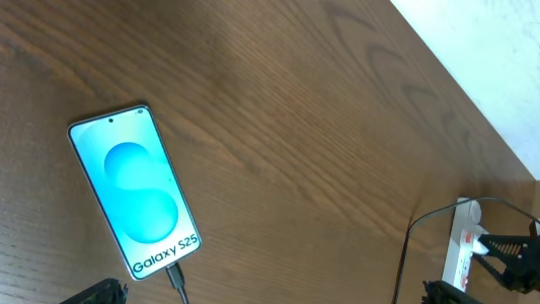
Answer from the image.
1. Could you tell me how far to the left or right the phone at (118, 143) is from the fingers?
a: right 131 mm
b: left 131 mm
b
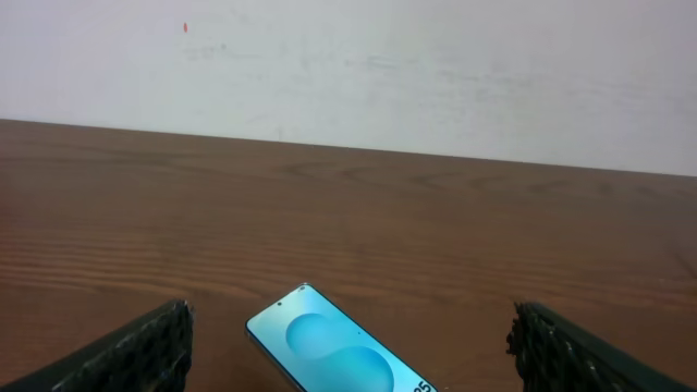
2. Could you tell me how far to the left or right the phone at (328, 354) is from the fingers in millimeters? Roughly is fine.
left 17 mm
